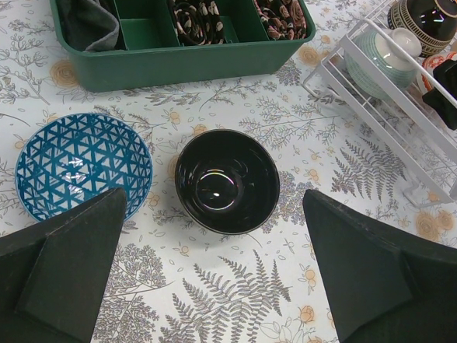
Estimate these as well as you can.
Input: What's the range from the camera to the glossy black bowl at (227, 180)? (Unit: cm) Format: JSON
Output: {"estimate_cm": 36.0}
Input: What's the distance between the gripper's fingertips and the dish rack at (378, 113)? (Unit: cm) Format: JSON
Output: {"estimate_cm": 39.2}
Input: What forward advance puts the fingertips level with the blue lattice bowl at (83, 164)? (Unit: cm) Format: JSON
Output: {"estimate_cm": 11.9}
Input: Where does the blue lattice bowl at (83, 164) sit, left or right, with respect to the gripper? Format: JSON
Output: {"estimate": "left"}
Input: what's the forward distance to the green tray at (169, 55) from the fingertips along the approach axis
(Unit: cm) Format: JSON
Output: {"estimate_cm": 21.3}
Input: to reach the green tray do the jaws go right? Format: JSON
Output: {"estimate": false}
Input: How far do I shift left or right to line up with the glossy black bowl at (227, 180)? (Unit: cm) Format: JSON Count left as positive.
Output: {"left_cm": -1.3}
